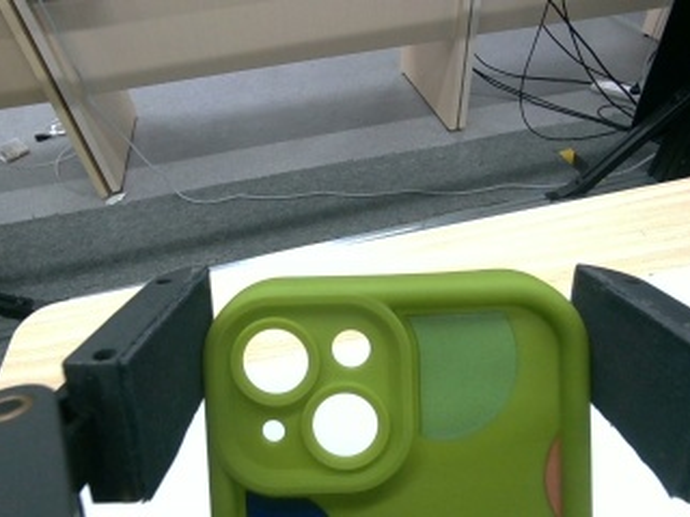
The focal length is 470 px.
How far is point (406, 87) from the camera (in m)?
1.977
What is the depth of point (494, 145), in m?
1.617
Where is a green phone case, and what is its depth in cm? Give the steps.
Position in the image: (402, 412)
Opposite edges: (205, 393), (587, 393)
Size in the image = 587 − 205 = 382 px
Actual size ≈ 7.0 cm
Distance from the camera = focal length × actual size / size in the image = 470 × 7.0 / 382 = 8.6 cm
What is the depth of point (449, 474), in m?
0.086
